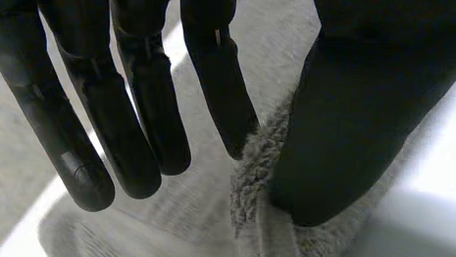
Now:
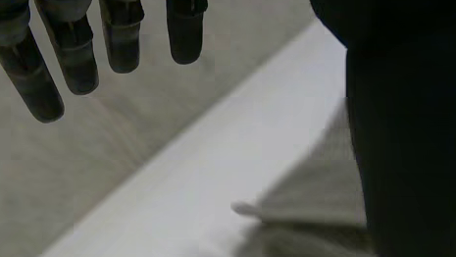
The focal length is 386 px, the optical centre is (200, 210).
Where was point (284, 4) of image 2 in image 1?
out of view
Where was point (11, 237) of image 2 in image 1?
[27, 157]
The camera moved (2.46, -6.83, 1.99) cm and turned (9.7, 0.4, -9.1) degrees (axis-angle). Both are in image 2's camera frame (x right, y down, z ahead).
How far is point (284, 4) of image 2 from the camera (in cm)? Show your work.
In image 1: out of view, so can't triangulate
Depth ≈ 75.5 cm
